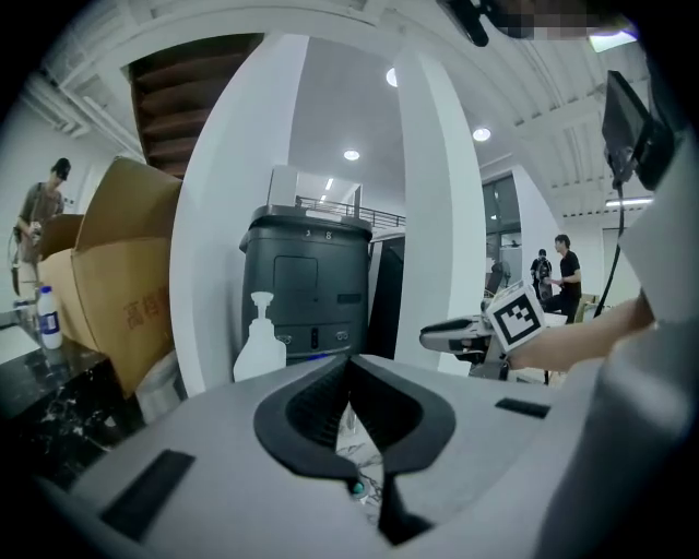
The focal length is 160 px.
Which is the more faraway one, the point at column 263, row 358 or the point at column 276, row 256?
The point at column 276, row 256.
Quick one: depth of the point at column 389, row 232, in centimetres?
101.0 centimeters.
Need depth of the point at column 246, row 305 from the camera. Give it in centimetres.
58.5 centimeters.
